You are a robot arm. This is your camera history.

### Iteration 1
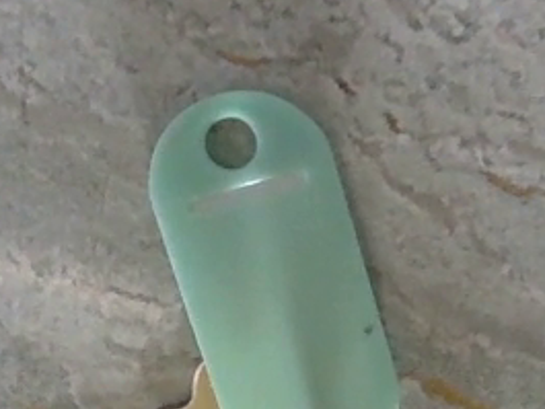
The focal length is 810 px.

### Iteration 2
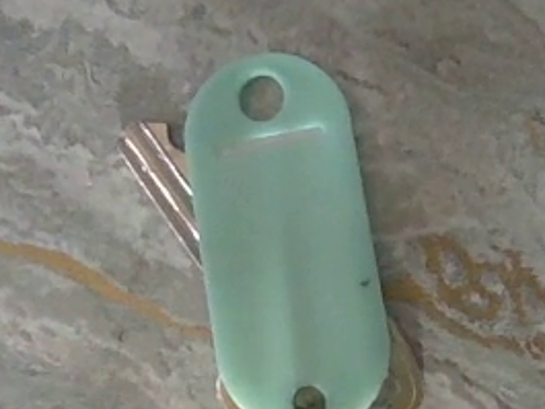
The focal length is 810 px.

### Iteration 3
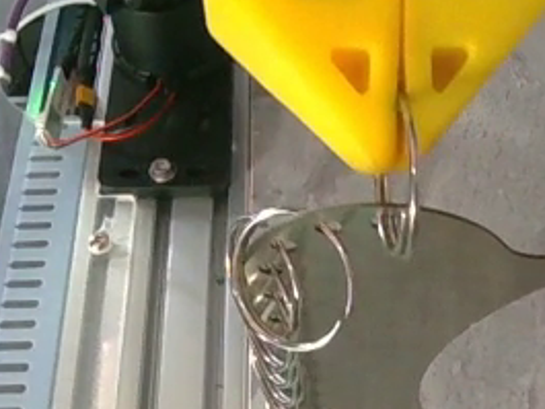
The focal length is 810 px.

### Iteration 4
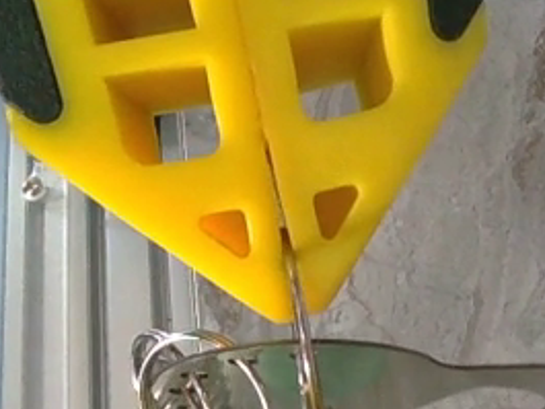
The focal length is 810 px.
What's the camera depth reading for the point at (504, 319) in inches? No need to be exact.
15 inches, roughly.

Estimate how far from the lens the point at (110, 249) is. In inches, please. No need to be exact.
I'd estimate 16 inches.

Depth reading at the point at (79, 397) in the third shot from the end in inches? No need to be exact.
Roughly 4 inches.

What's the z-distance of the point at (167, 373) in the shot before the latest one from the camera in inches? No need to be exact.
15 inches.

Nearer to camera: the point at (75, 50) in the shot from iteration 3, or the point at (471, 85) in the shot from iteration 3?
The point at (471, 85) in the shot from iteration 3 is closer to the camera.

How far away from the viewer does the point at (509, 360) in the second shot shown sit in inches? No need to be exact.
It's 4 inches away.

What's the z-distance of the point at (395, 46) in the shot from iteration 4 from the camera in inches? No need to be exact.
Somewhere near 3 inches.

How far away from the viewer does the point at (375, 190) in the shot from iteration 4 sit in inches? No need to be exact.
Somewhere near 4 inches.

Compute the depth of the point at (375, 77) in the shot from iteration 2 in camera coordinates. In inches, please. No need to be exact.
4 inches from the camera.

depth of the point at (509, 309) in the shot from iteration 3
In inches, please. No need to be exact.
It's about 15 inches away.

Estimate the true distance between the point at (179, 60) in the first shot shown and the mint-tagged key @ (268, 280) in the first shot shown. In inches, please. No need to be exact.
I'd say 1 inch.

